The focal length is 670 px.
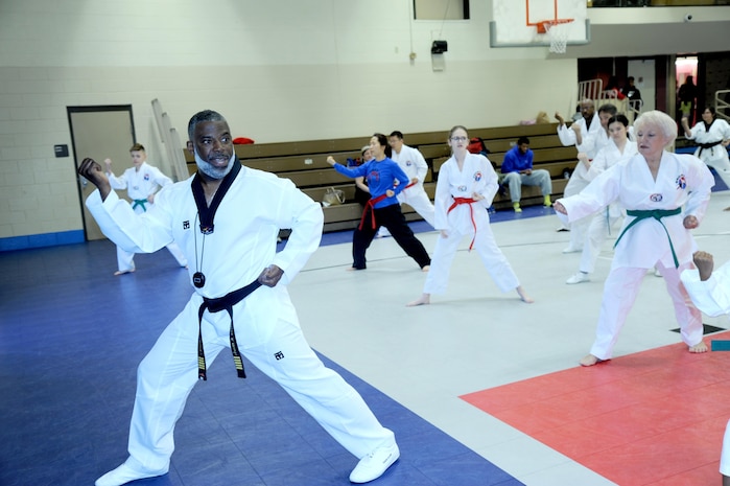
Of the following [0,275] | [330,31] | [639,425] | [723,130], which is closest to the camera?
[639,425]

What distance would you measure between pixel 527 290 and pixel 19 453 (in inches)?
172

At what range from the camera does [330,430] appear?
2941 mm

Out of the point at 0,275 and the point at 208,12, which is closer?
the point at 0,275

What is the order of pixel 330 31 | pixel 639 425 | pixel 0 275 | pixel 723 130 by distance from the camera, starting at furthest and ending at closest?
pixel 330 31
pixel 723 130
pixel 0 275
pixel 639 425

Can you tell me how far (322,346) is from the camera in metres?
4.95

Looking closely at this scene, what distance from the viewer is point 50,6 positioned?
11352 millimetres

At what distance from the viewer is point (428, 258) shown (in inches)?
298

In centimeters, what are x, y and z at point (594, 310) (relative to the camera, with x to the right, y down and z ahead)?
(185, 55, 540)

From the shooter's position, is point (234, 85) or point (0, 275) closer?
point (0, 275)

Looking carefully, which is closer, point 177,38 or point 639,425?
point 639,425

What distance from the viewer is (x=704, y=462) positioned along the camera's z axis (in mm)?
2859

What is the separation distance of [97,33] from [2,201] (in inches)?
131

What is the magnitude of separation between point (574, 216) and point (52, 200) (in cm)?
1042

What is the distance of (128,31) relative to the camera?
39.1ft

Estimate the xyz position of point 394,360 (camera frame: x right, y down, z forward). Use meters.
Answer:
(0.20, 0.79, 4.53)

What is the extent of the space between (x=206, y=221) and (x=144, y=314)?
3.93 m

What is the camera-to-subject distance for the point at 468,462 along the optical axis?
301 cm

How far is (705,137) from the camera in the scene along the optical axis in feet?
36.4

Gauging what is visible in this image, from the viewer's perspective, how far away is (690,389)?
12.0 feet

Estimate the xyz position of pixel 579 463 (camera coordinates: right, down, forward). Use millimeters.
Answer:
(938, 965, 2930)

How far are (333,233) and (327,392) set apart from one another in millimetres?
8570

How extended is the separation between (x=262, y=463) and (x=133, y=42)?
1059cm
